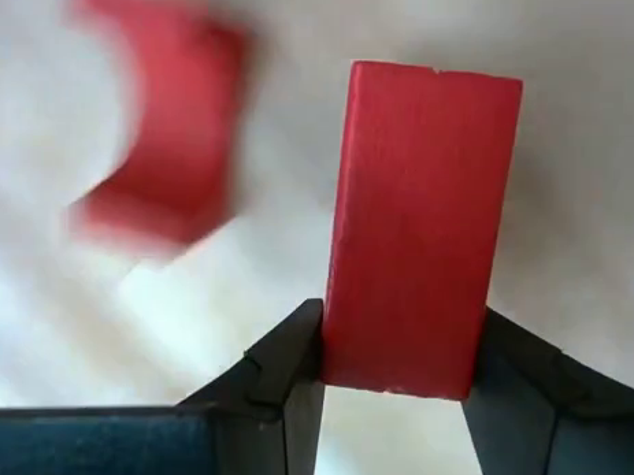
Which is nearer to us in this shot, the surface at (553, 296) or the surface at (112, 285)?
surface at (553, 296)

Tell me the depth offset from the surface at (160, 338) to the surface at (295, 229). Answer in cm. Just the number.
-3

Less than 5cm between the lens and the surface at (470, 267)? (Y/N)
N

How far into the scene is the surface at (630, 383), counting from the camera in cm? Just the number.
13

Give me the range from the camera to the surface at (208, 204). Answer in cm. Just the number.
13

